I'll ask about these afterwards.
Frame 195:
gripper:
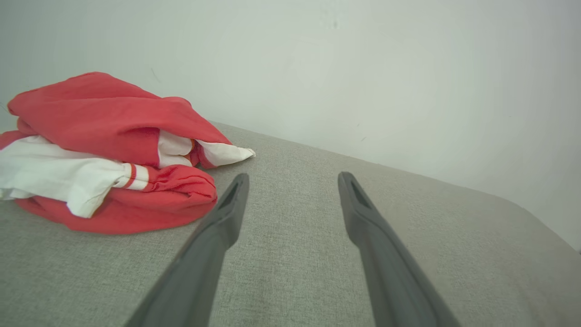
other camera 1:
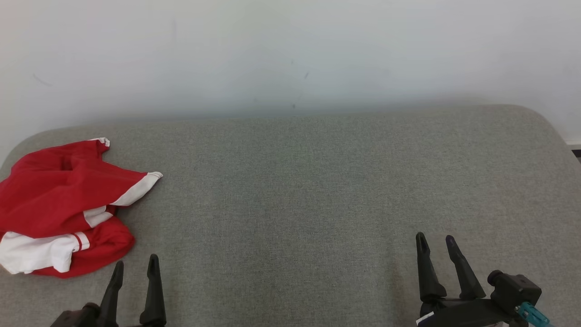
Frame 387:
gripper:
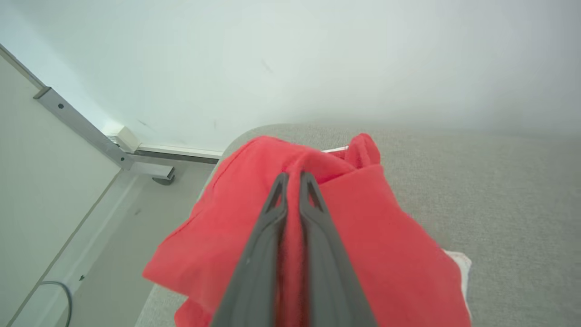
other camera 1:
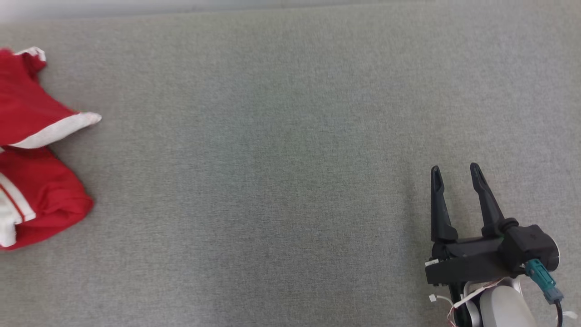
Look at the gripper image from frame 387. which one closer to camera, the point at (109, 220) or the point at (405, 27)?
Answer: The point at (405, 27).
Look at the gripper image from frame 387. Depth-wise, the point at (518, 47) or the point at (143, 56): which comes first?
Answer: The point at (518, 47).
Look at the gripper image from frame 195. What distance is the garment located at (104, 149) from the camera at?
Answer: 19.3 centimeters.
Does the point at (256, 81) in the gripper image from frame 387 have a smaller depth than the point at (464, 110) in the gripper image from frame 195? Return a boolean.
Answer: True
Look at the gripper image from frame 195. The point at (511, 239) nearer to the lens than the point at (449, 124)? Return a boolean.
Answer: True
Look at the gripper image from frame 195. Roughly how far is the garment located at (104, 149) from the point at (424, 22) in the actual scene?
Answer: 67.5 centimeters.
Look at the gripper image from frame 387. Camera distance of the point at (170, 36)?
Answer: 41.1 centimeters.
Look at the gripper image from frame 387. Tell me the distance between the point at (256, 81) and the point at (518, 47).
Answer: 45.4 centimeters.
